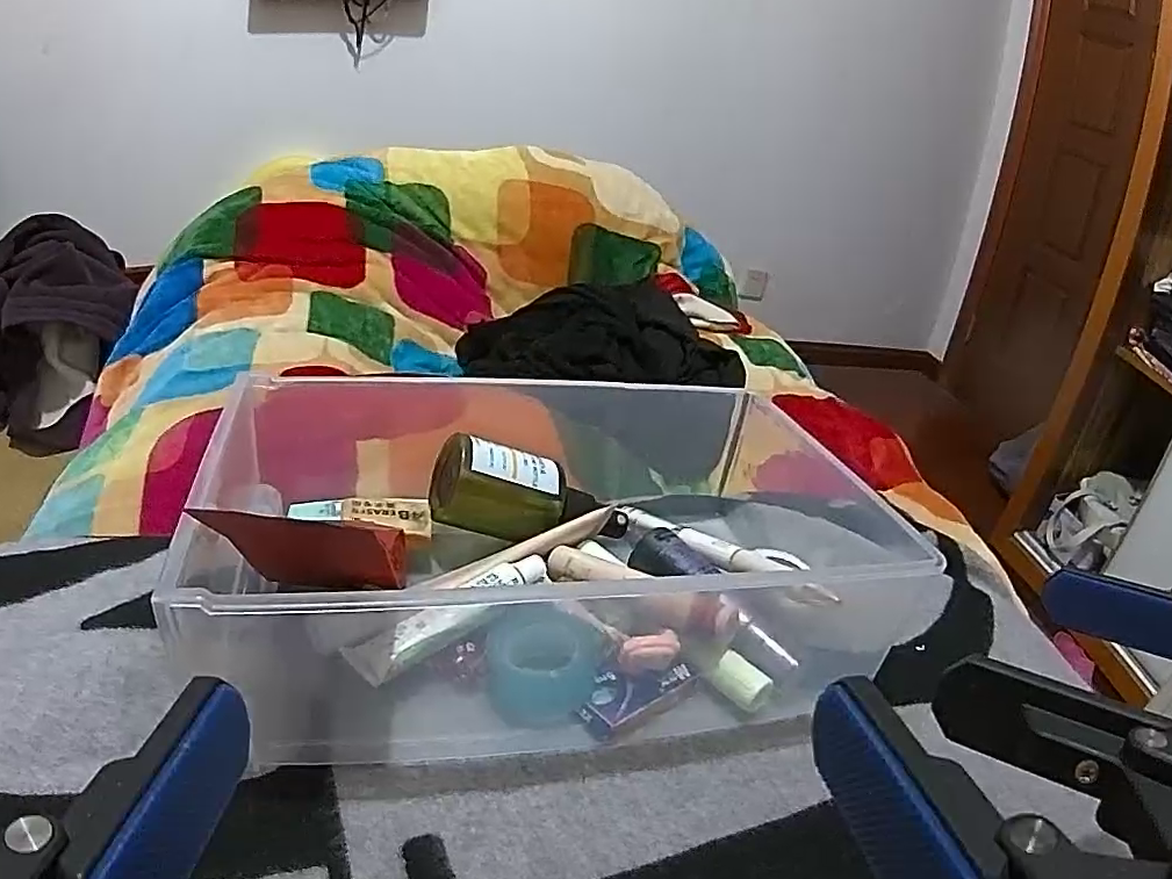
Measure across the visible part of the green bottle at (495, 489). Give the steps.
Real size ≈ 7.1 cm
Endpoints: (433, 472), (583, 514)
Size in the image = √((583 - 433)² + (514 - 472)²) = 156 px
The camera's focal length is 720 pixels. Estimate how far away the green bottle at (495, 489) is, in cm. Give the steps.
Distance = focal length × real size / size in the image = 720 × 7.1 / 156 = 32.8 cm
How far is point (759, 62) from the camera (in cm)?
162.7
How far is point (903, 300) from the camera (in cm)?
222.9
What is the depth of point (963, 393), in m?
2.19
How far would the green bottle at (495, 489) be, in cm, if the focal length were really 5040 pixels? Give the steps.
Distance = focal length × real size / size in the image = 5040 × 7.1 / 156 = 229.4 cm
